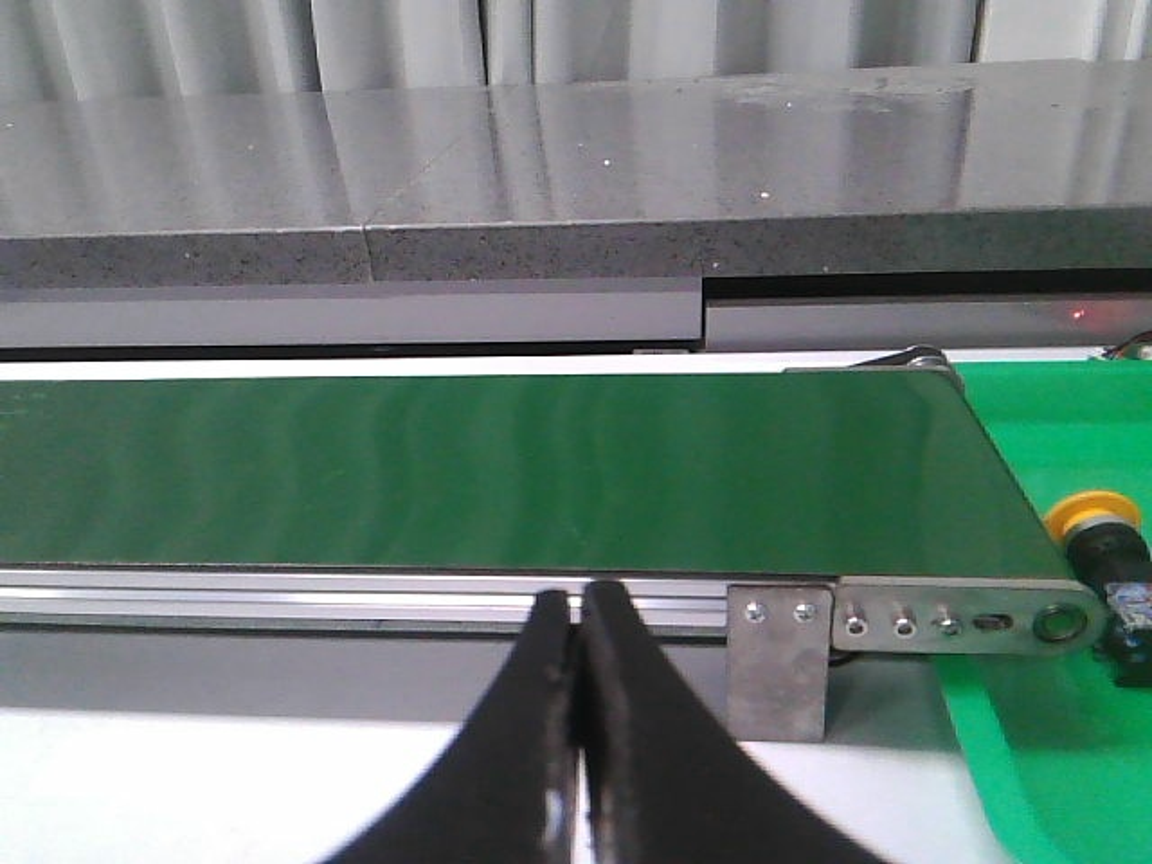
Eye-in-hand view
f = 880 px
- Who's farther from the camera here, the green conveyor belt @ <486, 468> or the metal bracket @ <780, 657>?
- The green conveyor belt is the more distant one.
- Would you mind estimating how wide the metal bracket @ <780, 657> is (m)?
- About 0.034 metres, judging by the image.
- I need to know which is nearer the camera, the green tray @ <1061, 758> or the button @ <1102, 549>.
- The green tray, it seems.
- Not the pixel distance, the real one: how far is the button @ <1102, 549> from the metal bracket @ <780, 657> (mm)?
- 148 millimetres
